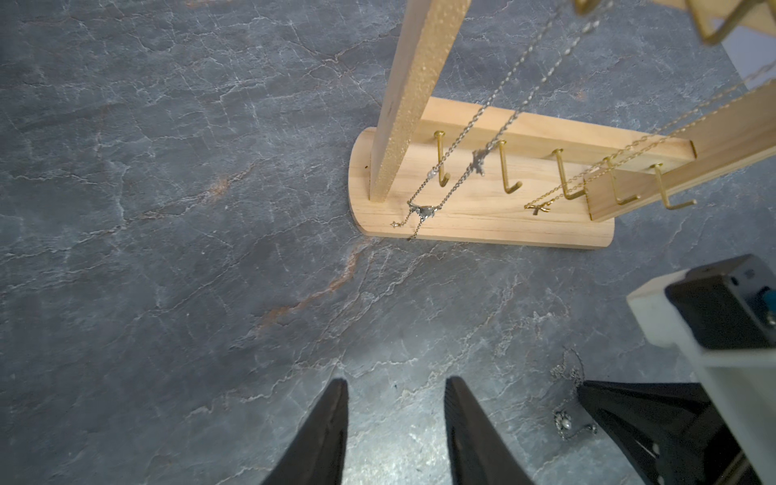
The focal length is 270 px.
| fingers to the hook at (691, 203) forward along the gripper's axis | 13.9 cm |
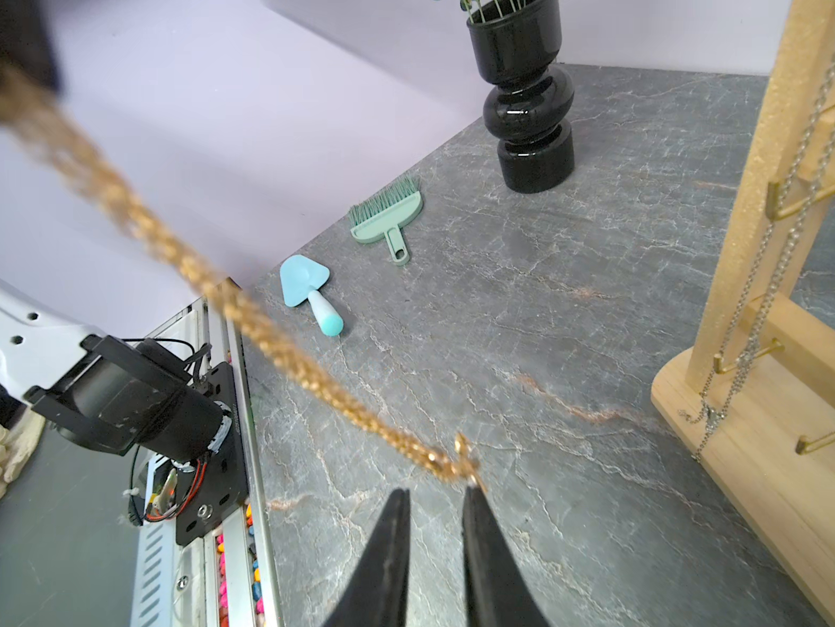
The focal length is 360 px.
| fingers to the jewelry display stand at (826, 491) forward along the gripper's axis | 6.6 cm |
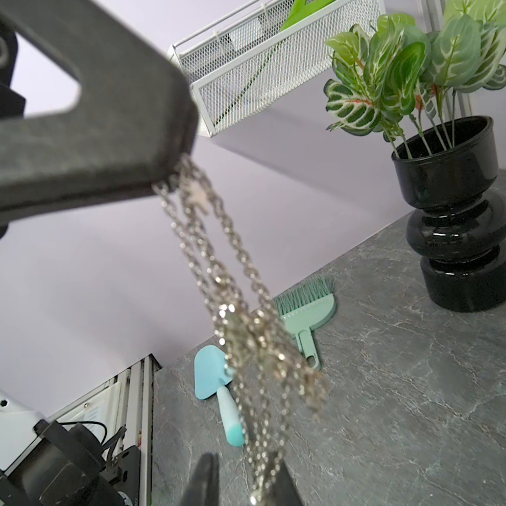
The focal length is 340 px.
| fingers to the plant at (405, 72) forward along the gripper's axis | 28.5 cm |
